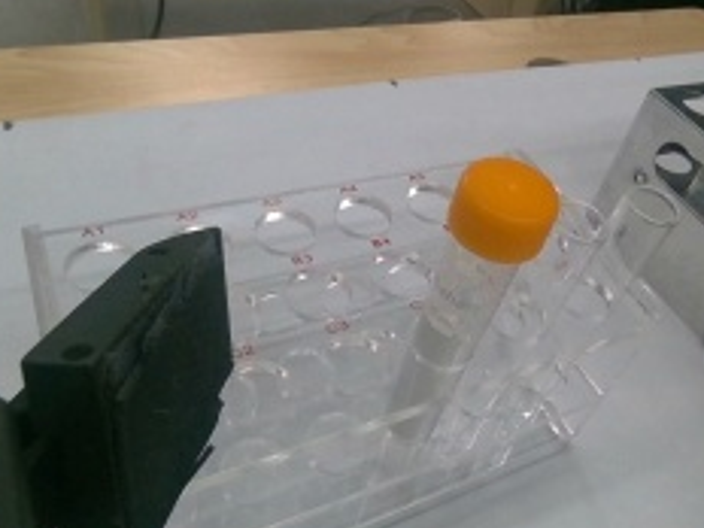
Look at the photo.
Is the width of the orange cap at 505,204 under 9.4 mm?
No
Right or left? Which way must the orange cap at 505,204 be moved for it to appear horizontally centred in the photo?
Left
